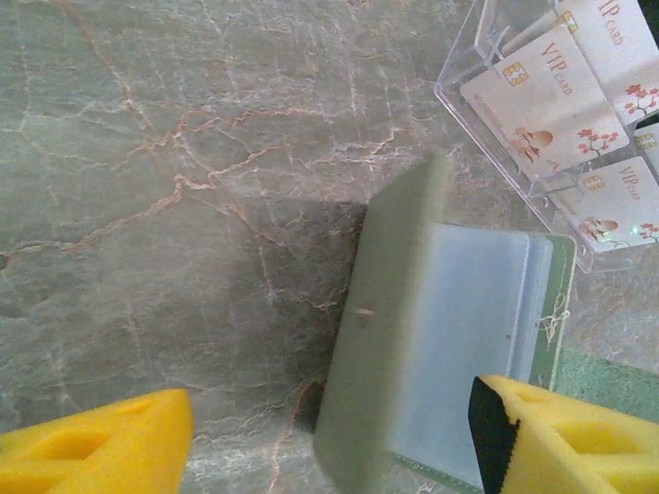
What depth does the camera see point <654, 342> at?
37.8cm
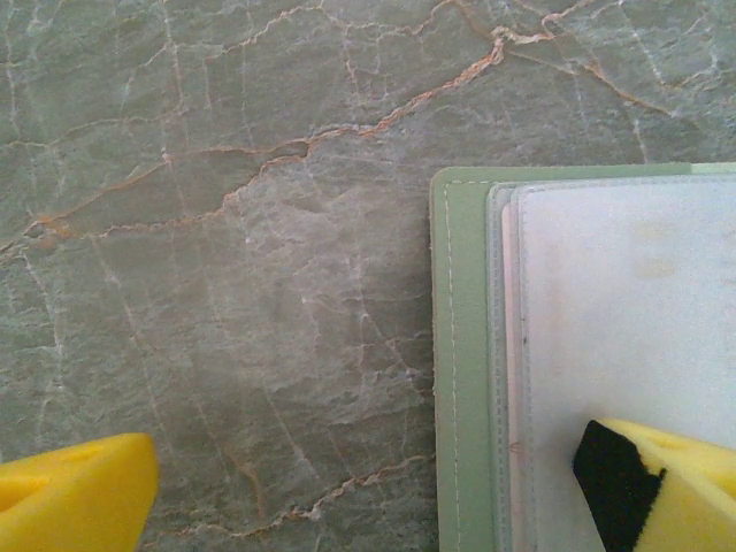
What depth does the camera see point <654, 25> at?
10.7cm
